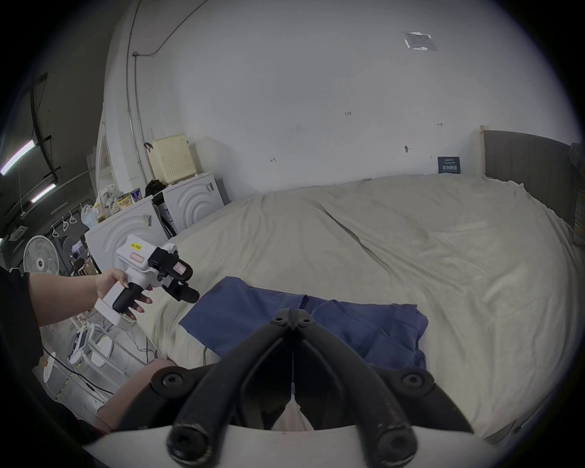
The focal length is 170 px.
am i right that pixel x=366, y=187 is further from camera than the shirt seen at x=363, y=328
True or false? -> True
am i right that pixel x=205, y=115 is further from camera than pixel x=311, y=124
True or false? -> True
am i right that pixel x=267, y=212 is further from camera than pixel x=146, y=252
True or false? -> True
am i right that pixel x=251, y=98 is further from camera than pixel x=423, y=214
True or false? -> True
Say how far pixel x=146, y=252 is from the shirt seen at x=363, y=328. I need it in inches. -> Roughly 16.2 in
